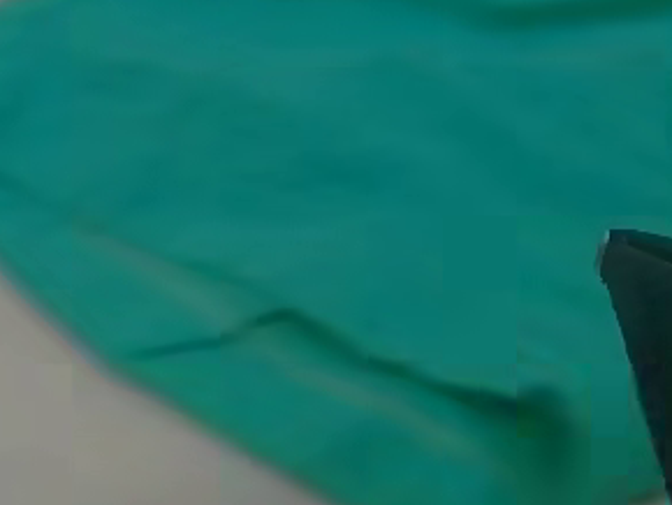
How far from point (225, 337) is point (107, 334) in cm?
2.7

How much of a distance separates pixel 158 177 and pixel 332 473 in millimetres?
97

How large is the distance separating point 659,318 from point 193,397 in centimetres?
10.9

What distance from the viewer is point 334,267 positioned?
0.206 meters

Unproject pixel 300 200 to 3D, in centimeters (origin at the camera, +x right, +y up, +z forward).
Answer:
(-0.9, 1.3, 22.4)

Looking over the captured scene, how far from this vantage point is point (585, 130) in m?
0.242

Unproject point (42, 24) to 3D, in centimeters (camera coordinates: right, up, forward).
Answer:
(-8.9, 7.0, 26.8)

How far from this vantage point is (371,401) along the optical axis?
17.9 centimetres

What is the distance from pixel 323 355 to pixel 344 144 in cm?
7.1

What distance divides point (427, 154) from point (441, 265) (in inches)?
1.61

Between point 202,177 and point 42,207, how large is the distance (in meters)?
0.042

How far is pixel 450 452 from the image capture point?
171 millimetres

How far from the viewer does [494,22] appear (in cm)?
28.7

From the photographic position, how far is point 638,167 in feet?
0.756

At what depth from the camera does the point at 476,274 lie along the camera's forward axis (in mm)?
204

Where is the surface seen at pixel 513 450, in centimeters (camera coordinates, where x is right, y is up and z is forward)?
(3.1, -3.5, 17.1)

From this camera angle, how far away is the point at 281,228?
21.7 centimetres

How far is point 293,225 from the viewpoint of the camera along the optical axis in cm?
21.8

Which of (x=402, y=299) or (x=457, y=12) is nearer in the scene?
(x=402, y=299)

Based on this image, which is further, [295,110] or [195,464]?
[295,110]
